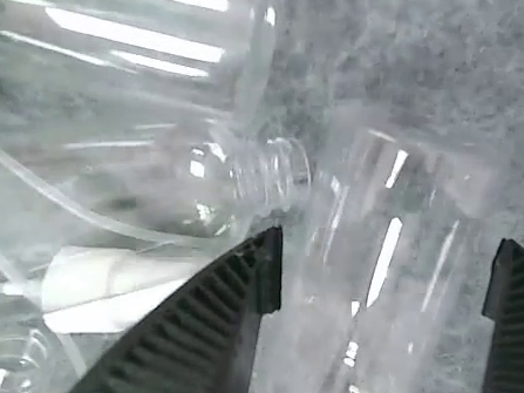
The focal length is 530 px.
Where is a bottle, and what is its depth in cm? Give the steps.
Location: (402, 194)
Edges: (290, 262), (447, 312)
Size in the image = √((447 − 290)² + (312 − 262)²) = 165 px
Real size ≈ 4.9 cm
Distance = focal length × real size ÷ size in the image = 530 × 4.9 ÷ 165 = 15.7 cm
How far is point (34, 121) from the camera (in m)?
0.145
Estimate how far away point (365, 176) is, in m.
0.148
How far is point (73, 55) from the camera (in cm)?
14.1
